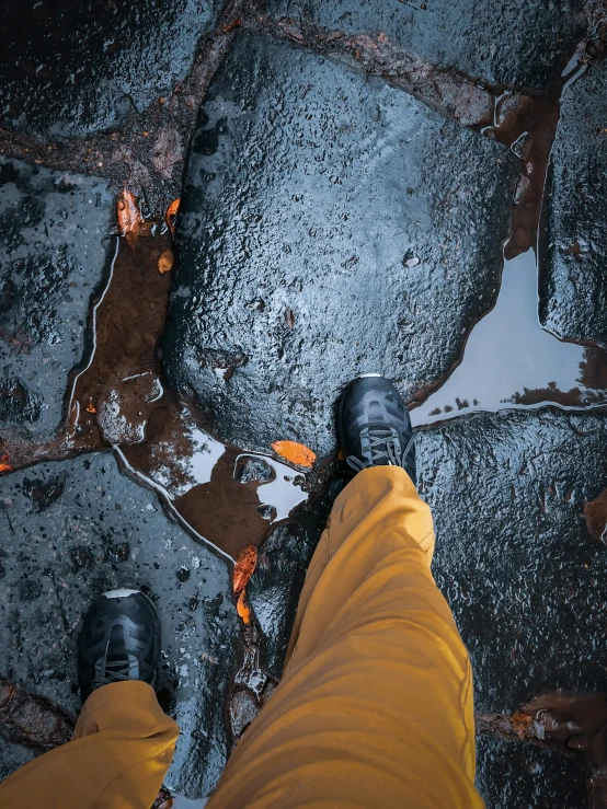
At what distance from the camera does the cracked stone slab seen at (324, 244) appear? -> 100.4 cm.
Could you estimate how far the hiking shoe seen at (118, 640) is from the camera? -> 93.8 cm.
How much distance separates the camera from the orange fallen leaf seen at (128, 217)? -> 100.3 cm.
Give me the range from the camera to the surface at (204, 411). -> 100.2 cm.
what is distance of the surface at (213, 207) to the camera -> 99.6 cm.
Estimate the camera's range to the surface at (286, 209). -> 100.0 cm.
Distance of the surface at (543, 649) from the lens? -> 103.3 cm.
